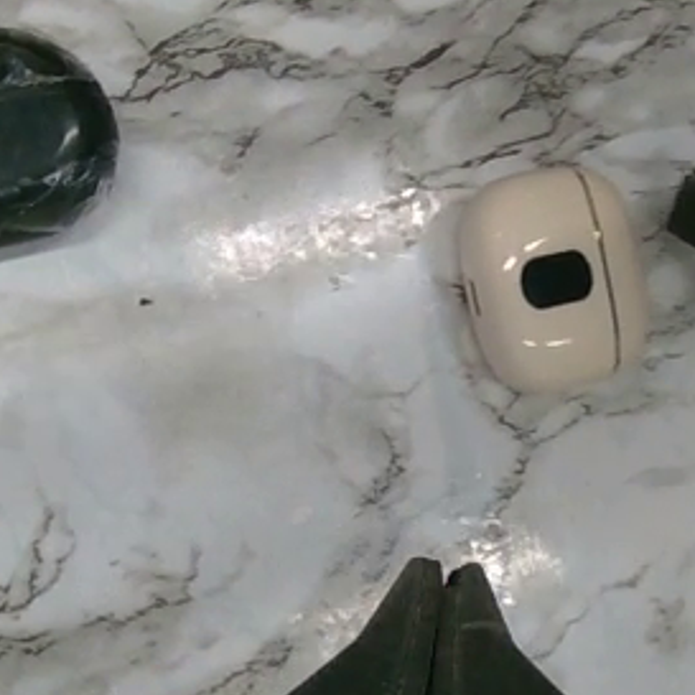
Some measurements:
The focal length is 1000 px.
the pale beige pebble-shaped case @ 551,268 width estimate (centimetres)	4.4
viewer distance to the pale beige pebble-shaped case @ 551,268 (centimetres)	23.4
